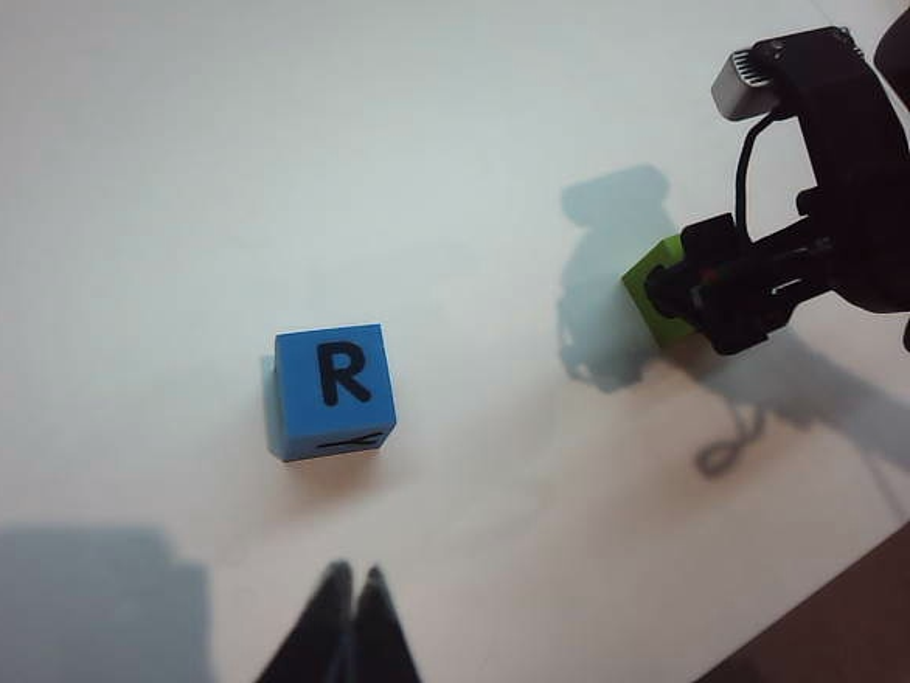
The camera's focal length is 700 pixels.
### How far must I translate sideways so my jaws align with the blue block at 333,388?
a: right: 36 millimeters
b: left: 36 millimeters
b

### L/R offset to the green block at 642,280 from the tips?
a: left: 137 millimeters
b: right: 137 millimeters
b

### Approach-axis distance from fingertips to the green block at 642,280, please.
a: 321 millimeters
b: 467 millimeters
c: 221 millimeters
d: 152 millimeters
a

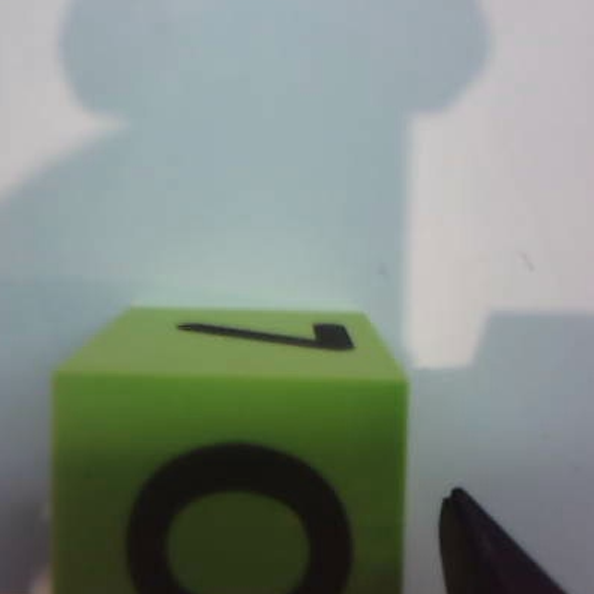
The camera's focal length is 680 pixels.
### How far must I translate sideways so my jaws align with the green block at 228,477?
Right: 5 millimeters

